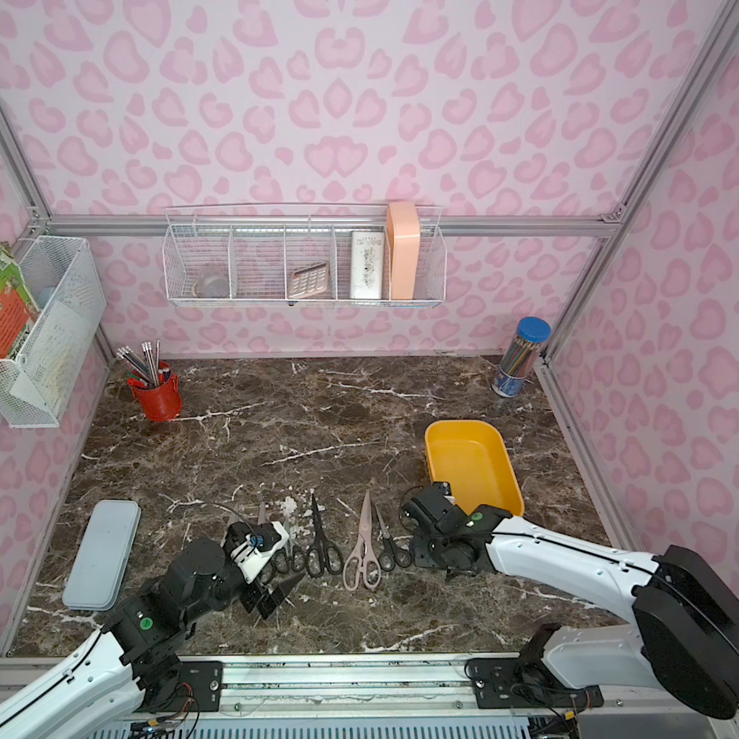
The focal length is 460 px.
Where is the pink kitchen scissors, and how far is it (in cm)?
(363, 562), 87.4 cm
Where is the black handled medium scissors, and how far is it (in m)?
(391, 555), 0.892 m
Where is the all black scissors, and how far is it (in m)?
(324, 555), 0.892 m
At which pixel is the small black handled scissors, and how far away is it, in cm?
(287, 559), 89.0 cm
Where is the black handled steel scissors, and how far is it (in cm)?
(263, 528), 65.5 cm
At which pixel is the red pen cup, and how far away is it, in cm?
(163, 403), 111.0 cm
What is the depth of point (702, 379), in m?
0.811
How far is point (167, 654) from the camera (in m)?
0.597
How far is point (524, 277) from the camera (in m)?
1.104
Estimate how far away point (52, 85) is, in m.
0.792
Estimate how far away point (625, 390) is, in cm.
100.7
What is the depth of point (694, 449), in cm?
83.1
